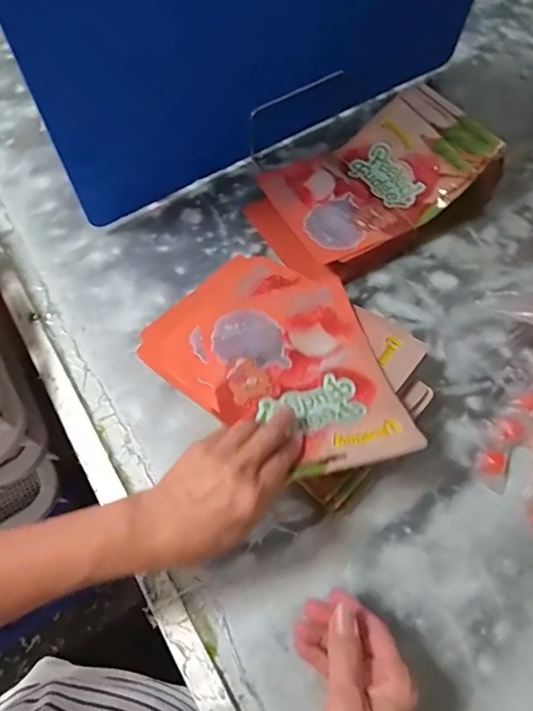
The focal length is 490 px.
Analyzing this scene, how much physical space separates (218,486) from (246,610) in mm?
144

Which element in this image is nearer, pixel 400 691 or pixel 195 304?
pixel 400 691

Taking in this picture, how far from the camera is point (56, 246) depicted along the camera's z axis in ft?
1.985

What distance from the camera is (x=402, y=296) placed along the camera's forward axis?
0.557 m

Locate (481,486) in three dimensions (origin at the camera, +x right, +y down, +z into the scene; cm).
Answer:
(19.9, 12.1, 45.2)

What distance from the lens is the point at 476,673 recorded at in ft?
1.269

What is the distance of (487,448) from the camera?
463 millimetres

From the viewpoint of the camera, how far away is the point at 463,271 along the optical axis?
1.868 feet

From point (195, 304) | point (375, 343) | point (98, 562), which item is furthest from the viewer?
point (195, 304)

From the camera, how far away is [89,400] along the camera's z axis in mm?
500

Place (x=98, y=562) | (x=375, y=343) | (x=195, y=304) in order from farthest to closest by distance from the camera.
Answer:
(x=195, y=304)
(x=375, y=343)
(x=98, y=562)

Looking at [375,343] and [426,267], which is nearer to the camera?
[375,343]

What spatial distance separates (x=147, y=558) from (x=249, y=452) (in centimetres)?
9.8

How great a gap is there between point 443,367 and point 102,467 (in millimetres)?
360

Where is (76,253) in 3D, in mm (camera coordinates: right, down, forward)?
(-232, -124, 596)

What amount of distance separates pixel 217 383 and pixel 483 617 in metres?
0.304

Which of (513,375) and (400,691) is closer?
(400,691)

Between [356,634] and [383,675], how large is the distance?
2.9 cm

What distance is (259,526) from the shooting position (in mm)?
437

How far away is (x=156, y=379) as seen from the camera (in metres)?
0.508

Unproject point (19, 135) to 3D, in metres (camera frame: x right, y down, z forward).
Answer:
(-0.355, -0.316, 0.702)

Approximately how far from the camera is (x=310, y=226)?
1.828 feet

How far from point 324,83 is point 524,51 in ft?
1.267
